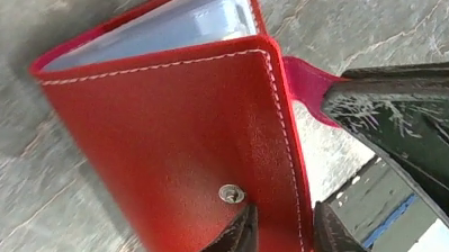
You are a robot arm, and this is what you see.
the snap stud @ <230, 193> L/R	Left.
